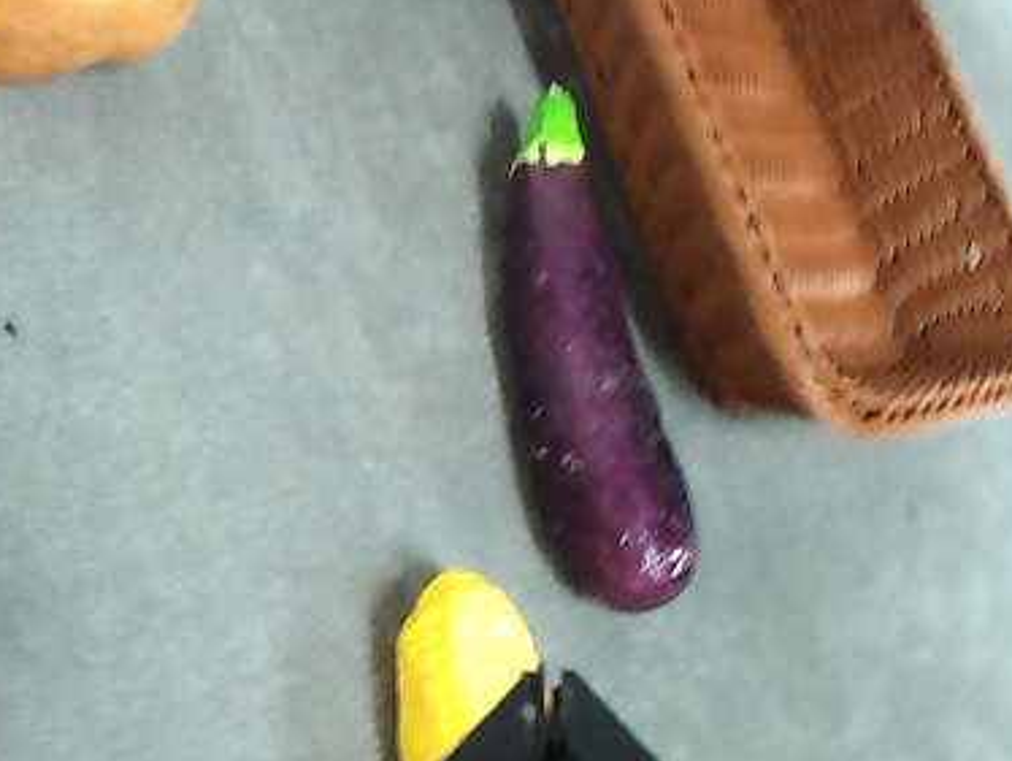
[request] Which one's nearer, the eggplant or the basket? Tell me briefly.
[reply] The eggplant sits closer.
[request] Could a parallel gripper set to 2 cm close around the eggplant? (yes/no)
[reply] no
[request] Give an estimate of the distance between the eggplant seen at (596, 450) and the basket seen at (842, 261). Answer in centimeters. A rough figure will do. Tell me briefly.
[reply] 21 cm or so.
